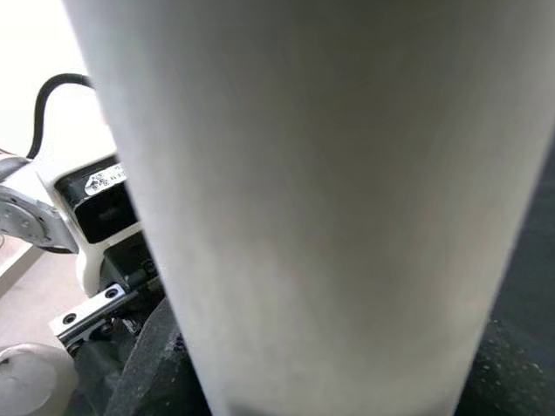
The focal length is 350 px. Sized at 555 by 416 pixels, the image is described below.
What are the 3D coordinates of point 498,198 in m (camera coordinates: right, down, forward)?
(0.032, -0.001, 0.050)

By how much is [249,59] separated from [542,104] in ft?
0.126

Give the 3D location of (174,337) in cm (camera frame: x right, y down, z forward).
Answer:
(-2.0, 2.5, 6.7)

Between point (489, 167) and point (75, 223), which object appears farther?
point (75, 223)

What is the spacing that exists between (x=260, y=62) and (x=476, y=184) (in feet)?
0.109

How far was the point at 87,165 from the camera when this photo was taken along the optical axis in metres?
0.143

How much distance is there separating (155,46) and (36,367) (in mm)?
341

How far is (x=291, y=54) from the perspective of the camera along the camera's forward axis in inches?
1.61

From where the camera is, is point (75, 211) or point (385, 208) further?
point (75, 211)

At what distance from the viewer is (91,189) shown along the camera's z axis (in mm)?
143

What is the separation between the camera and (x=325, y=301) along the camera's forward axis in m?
0.054

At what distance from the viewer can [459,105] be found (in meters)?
0.043

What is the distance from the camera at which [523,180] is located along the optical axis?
51 mm

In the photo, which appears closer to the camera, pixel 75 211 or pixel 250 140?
pixel 250 140

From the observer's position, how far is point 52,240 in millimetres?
209

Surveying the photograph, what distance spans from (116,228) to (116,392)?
11.1cm

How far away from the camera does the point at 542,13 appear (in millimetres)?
40

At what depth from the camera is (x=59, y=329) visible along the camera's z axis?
16.3 centimetres

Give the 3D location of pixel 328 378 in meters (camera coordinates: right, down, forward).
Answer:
(0.009, 0.030, 0.061)
